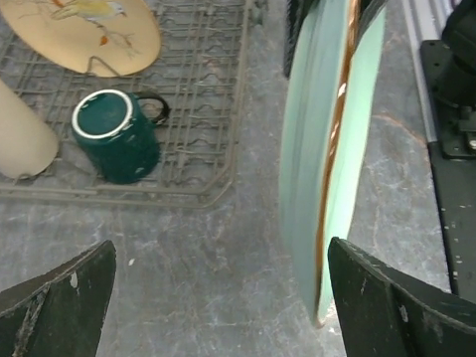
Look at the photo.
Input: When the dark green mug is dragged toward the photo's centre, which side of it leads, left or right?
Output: Right.
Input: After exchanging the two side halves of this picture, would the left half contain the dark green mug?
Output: No.
